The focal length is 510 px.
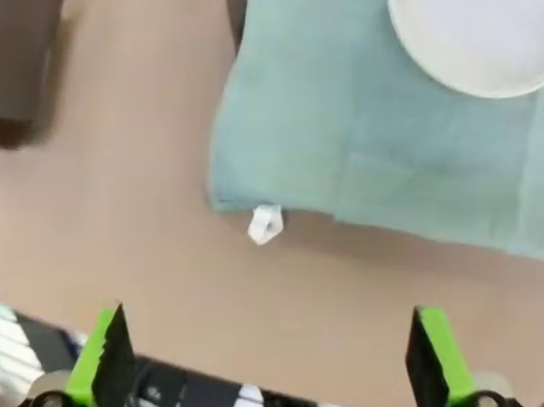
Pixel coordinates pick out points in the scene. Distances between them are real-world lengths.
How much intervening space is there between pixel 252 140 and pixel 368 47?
0.093m

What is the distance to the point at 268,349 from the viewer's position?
37.3 centimetres

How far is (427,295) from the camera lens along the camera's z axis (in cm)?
34.1

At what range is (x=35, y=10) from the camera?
0.343m

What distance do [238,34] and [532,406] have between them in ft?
1.149

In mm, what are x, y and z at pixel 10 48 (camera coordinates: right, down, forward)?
(-207, -122, 354)

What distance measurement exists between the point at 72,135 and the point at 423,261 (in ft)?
0.890

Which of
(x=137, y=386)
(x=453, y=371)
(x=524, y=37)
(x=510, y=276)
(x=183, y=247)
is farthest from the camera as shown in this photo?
(x=137, y=386)

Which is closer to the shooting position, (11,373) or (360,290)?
(360,290)

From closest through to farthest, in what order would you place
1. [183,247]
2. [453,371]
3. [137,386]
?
[453,371]
[183,247]
[137,386]

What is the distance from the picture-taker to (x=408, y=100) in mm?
306

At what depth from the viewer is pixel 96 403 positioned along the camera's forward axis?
0.103 m

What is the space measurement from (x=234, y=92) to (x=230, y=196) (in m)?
0.069

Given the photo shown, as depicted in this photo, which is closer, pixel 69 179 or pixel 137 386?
pixel 69 179

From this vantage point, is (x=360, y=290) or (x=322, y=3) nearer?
(x=322, y=3)

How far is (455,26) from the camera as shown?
0.929 ft

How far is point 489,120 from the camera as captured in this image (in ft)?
0.981

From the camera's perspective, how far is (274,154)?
0.314 meters

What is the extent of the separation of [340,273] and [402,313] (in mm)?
53

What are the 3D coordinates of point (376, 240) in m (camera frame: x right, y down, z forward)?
(0.071, 0.025, 0.339)

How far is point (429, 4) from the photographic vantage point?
275 mm

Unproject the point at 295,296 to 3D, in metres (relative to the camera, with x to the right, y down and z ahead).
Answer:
(0.017, 0.066, 0.359)

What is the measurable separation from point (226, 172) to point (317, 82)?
0.264ft
